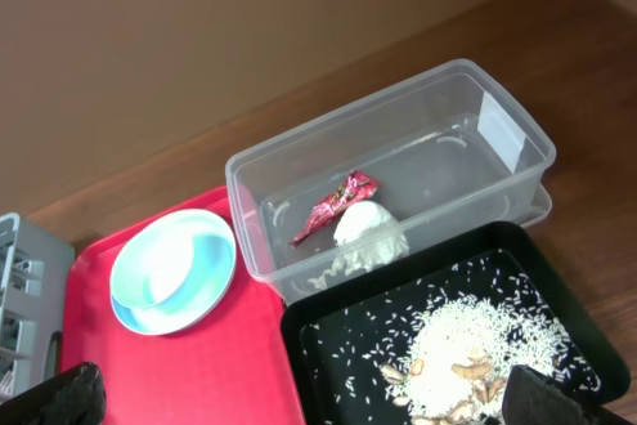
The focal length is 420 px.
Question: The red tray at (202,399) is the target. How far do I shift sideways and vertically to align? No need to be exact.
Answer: left: 113 mm; down: 289 mm

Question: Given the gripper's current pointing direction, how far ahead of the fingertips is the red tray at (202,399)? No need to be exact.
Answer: approx. 268 mm

